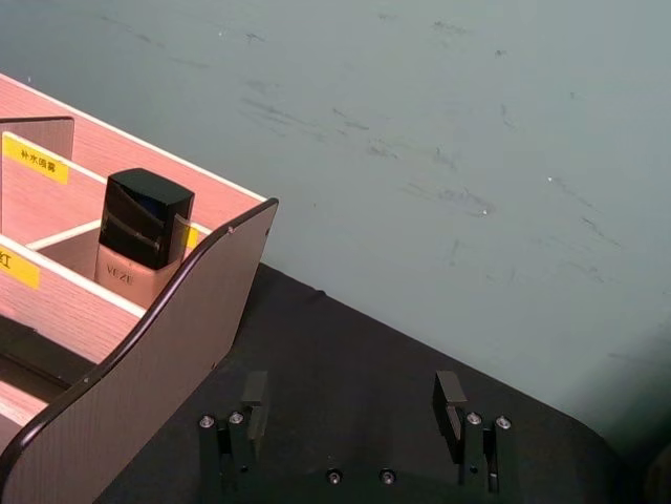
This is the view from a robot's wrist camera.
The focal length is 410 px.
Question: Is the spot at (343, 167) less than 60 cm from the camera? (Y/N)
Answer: Y.

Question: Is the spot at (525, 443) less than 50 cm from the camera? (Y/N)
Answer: Y.

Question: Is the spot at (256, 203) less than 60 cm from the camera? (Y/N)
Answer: Y.

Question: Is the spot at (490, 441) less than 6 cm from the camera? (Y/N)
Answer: N.

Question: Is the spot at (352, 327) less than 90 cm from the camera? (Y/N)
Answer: Y.

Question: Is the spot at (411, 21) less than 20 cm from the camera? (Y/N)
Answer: N.

